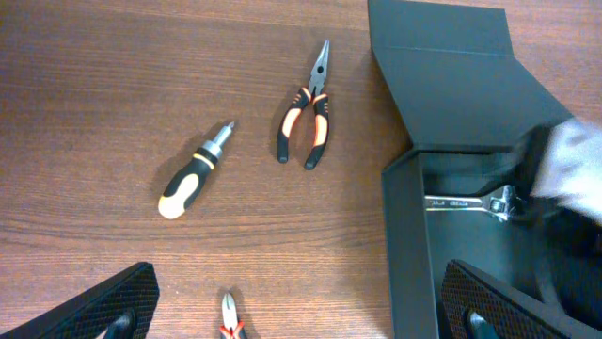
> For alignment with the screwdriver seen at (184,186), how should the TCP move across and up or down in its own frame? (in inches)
Left: 4 in, down: 3 in.
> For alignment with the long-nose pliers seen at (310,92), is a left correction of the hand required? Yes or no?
No.
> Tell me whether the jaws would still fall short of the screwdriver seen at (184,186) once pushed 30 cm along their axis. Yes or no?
No.
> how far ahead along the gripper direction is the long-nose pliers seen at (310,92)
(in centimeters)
Approximately 28 cm.
